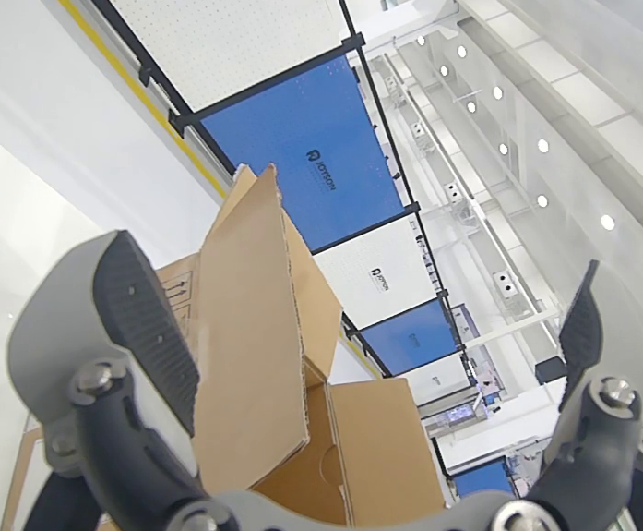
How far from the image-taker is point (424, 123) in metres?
8.113

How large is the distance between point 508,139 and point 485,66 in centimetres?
143.6

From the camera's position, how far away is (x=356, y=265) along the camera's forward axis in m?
3.596

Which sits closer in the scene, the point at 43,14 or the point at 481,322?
the point at 43,14

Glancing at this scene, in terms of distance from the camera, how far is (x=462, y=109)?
8.504 m

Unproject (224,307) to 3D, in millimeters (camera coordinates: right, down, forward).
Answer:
(-71, 31, 339)

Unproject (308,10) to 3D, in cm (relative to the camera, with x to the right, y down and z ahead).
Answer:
(-7.0, -129.9, 217.3)

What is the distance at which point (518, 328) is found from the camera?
7061 millimetres

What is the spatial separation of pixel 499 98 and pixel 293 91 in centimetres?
653.7

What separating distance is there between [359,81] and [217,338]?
2481mm

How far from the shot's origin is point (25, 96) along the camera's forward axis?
1501 millimetres

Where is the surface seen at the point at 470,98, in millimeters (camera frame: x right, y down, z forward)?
(2972, -3358, 8434)

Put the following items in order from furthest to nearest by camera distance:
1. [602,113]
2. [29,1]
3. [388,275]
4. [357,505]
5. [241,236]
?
1. [602,113]
2. [388,275]
3. [29,1]
4. [357,505]
5. [241,236]

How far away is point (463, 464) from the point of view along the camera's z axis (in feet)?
18.640

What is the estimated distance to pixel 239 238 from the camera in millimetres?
370

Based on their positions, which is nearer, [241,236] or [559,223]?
[241,236]

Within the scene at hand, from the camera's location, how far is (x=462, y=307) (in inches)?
299.75

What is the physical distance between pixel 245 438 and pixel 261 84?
8.013 ft

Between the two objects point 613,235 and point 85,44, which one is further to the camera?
point 613,235

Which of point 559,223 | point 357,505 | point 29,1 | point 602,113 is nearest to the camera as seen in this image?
point 357,505

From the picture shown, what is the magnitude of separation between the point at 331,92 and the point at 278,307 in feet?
8.046

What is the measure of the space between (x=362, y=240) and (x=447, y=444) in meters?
3.685

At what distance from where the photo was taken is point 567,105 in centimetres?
603.5
